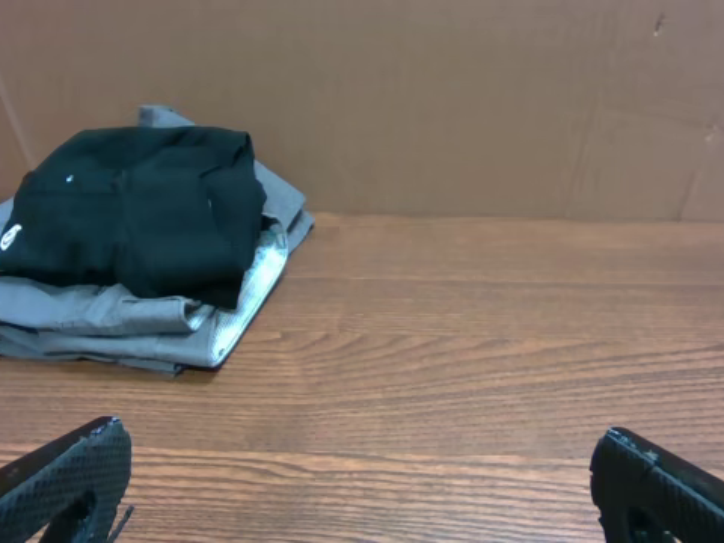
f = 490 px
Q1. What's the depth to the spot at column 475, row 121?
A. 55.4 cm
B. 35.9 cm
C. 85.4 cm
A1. A.

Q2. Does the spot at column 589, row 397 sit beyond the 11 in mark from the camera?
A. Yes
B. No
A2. A.

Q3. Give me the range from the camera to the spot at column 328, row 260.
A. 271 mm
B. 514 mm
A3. B.

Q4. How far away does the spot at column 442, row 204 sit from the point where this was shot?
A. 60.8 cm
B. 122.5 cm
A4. A.

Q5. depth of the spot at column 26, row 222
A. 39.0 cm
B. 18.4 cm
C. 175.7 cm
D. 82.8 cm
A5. A.

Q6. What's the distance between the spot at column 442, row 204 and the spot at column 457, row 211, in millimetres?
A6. 22 mm

